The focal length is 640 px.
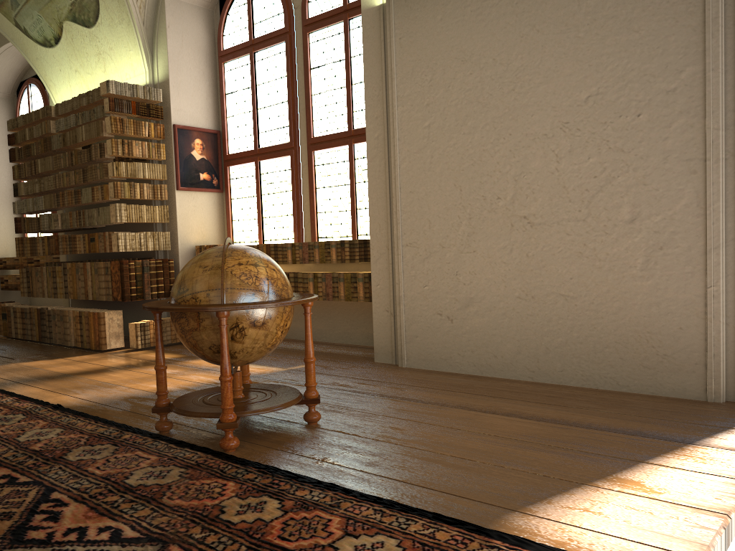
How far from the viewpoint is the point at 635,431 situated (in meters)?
4.35

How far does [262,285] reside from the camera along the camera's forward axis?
4.43 m

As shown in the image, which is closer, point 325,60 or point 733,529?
point 733,529

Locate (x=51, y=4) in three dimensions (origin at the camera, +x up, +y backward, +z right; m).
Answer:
(4.59, -10.29, -5.11)

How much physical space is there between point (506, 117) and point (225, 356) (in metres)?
3.56

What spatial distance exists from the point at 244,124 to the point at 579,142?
592 centimetres

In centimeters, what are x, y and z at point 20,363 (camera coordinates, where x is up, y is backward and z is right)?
(-98, -830, -453)

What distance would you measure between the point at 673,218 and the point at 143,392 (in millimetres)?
5034

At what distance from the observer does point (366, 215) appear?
27.9 ft

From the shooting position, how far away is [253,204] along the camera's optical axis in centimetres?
995

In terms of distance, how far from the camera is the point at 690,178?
5048 mm

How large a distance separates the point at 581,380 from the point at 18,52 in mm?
13844

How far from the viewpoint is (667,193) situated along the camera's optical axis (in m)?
5.16

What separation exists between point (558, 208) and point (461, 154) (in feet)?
3.84

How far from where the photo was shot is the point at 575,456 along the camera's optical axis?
390 centimetres

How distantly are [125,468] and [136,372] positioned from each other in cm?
360

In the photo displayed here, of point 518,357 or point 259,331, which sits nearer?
point 259,331

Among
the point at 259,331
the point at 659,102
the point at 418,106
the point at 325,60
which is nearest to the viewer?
the point at 259,331

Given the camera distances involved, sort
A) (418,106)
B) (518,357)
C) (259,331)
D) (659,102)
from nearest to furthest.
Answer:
1. (259,331)
2. (659,102)
3. (518,357)
4. (418,106)

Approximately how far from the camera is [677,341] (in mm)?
5194

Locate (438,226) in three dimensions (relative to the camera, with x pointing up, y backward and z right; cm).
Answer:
(64, -661, 73)

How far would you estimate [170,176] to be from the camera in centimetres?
980
